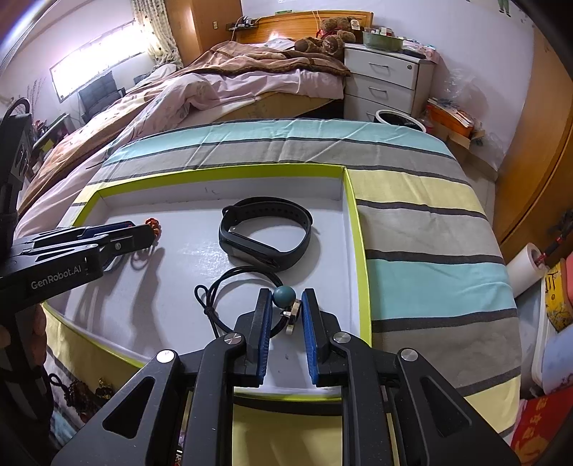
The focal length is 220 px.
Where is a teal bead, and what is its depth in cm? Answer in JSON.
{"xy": [283, 296], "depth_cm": 11.8}
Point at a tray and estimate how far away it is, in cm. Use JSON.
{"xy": [142, 309], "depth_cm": 13.4}
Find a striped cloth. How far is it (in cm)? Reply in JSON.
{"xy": [442, 298], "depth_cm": 12.0}
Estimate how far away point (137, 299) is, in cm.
13.9
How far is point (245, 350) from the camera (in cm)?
7.4
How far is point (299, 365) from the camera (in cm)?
10.9
